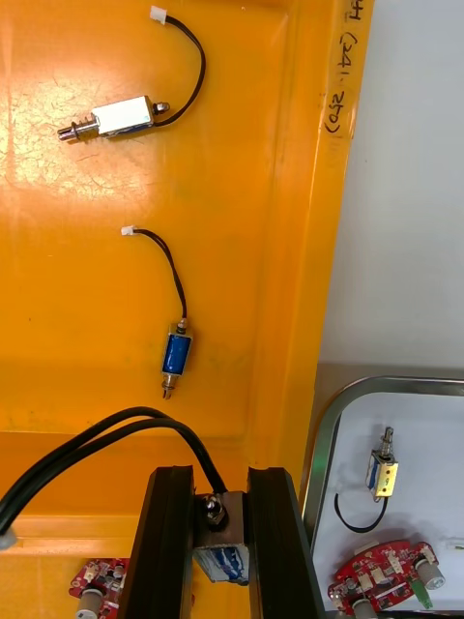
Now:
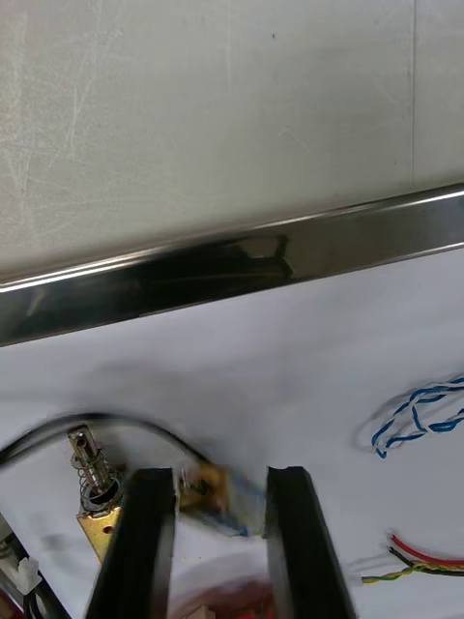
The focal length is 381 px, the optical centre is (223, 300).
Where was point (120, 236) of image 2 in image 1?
[430, 364]
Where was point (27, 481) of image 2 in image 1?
[350, 446]
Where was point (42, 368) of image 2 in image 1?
[384, 401]
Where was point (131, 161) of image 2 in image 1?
[444, 343]
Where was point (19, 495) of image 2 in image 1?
[343, 451]
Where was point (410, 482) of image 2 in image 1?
out of view
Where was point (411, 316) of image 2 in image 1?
out of view
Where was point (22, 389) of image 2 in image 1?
[373, 407]
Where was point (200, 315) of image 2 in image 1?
[442, 397]
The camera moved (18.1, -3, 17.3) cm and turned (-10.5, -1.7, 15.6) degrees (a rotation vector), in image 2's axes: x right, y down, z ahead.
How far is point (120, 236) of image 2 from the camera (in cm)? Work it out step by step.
Same point in image 1: (430, 364)
Lens distortion: small
Corrected for the turn = (430, 364) rotated by (10.5, 1.7, -15.6) degrees = (445, 235)
Shift in x = 445 - 120 = 325 px
Pixels from centre = 445 - 223 = 222 px
Depth = (focal length × move right - pixels from centre × move ahead) / shift = (381 × 18.1 - 222 × 17.3) / 325 = (6896.1 - 3840.6) / 325 = 3055.5 / 325 = 9.4 cm
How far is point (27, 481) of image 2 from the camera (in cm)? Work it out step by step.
Same point in image 1: (350, 446)
Lens distortion: small
Corrected for the turn = (350, 446) rotated by (10.5, 1.7, -15.6) degrees = (381, 333)
Shift in x = 381 - 27 = 354 px
Pixels from centre = 381 - 223 = 158 px
Depth = (focal length × move right - pixels from centre × move ahead) / shift = (381 × 18.1 - 158 × 17.3) / 354 = (6896.1 - 2733.4) / 354 = 4162.7 / 354 = 11.8 cm
